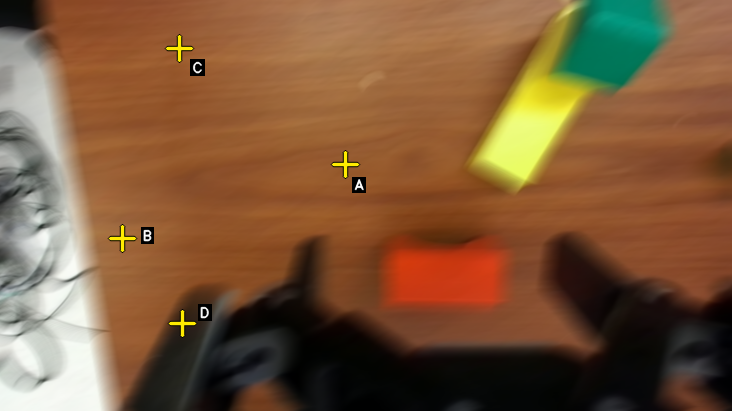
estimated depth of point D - 0.10 metres
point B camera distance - 0.27 metres
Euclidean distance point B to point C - 0.13 metres
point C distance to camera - 0.25 metres
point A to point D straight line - 0.16 metres
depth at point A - 0.25 metres
